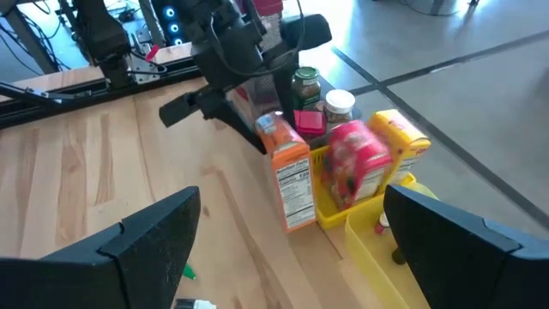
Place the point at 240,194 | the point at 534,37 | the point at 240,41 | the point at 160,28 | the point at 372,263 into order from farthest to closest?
the point at 534,37 → the point at 160,28 → the point at 240,194 → the point at 372,263 → the point at 240,41

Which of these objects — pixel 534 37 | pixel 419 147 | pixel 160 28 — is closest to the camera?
pixel 419 147

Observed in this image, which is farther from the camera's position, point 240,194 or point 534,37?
point 534,37

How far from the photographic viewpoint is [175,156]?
50.7cm

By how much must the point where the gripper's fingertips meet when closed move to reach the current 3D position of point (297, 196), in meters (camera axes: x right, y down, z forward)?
(0.017, 0.030, 0.199)

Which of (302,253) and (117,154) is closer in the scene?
(302,253)

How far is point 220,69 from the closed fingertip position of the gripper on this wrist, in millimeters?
159

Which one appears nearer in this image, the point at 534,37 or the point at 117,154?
the point at 117,154

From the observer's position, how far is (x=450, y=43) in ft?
8.076

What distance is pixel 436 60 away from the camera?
2.276 metres

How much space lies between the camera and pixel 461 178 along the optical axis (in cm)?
148.2

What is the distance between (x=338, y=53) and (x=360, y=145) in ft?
7.488

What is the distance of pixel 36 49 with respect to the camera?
1331 millimetres

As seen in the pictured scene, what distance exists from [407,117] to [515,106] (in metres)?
0.768

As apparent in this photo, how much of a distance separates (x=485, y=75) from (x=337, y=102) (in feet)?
7.679

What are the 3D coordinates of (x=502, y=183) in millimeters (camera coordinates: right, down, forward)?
(1217, 161, 1458)

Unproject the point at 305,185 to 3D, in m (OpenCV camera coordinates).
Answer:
(0.036, 0.036, 0.302)

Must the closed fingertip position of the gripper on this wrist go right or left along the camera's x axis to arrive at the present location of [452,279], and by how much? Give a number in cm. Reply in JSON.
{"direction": "right", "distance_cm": 3.8}

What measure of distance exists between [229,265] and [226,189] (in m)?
0.125

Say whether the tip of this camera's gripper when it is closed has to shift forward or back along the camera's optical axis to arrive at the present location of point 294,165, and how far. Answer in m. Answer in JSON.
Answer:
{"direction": "forward", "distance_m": 0.169}

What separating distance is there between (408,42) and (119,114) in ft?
8.627

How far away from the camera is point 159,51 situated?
2.435 ft

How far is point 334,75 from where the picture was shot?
2.177 meters

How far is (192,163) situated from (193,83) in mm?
250

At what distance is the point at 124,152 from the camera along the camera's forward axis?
0.516 metres

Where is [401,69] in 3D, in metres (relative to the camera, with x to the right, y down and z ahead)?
(1.024, -0.667, 2.208)

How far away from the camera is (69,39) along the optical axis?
232.9 cm
